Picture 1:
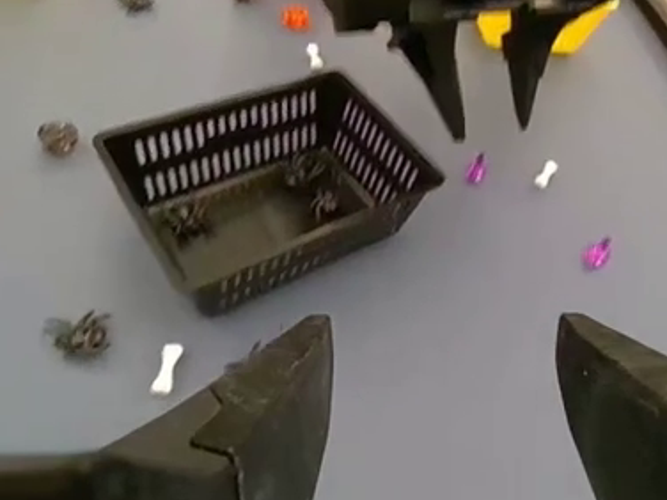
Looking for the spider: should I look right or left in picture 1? Left.
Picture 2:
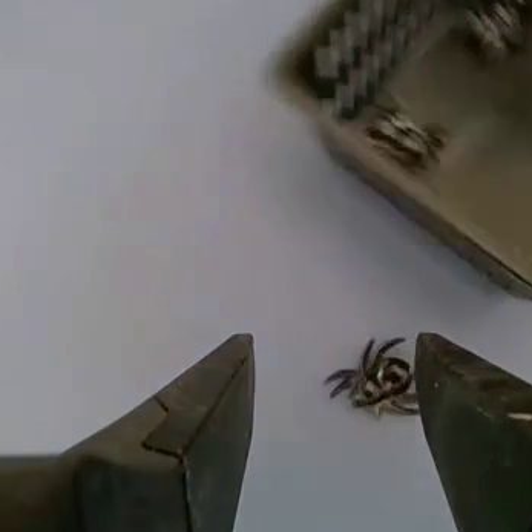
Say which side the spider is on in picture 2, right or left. Right.
